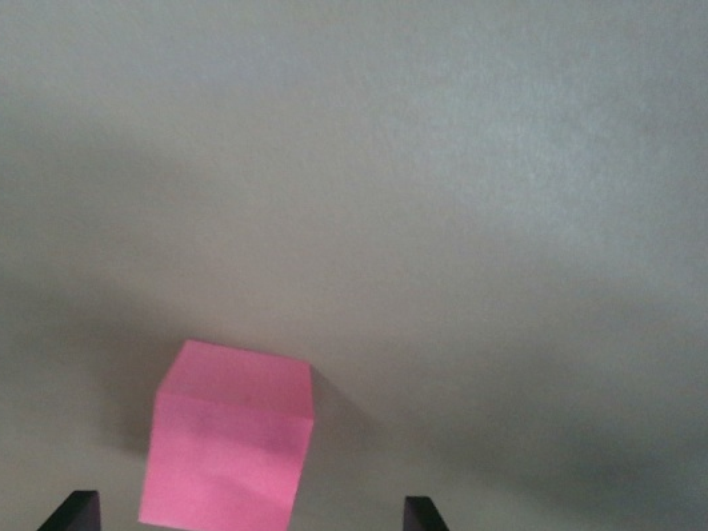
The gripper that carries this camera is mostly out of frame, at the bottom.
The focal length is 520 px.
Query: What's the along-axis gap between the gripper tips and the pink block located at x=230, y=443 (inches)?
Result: 1.1 in
